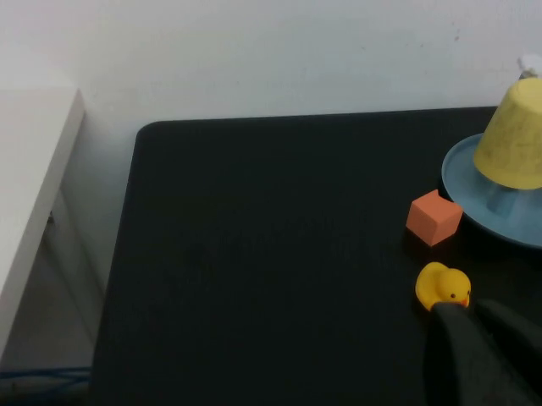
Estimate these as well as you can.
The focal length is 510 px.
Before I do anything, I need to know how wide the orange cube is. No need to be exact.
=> 6 cm
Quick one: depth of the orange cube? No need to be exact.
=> 54 cm
